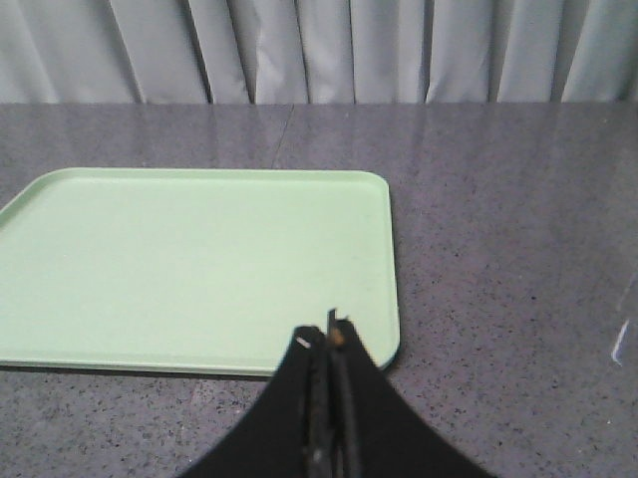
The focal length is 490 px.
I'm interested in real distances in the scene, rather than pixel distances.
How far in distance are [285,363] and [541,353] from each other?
295 millimetres

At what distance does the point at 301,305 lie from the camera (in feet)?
1.231

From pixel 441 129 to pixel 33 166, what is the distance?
19.89 inches

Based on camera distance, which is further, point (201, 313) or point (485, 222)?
point (485, 222)

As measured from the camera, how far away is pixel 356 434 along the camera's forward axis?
0.231 feet

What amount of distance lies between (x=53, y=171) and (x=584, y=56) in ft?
2.252

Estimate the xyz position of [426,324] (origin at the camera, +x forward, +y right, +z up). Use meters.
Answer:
(0.359, 0.081, -0.071)

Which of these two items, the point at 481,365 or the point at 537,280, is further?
the point at 537,280

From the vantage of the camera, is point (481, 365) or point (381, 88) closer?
point (481, 365)

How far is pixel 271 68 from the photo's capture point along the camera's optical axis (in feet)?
2.356

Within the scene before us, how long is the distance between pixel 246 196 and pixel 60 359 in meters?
0.233

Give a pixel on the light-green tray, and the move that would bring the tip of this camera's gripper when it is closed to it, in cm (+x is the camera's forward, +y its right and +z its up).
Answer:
(190,263), offset (30.2, -10.9, 0.1)

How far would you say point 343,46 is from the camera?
69.3 cm

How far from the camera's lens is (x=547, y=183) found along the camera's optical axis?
516 millimetres

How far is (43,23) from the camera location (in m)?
0.709

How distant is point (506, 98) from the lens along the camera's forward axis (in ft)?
2.360

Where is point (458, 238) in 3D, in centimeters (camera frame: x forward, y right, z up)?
(44.3, 12.8, -1.0)

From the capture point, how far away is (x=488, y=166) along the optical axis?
1.812 ft
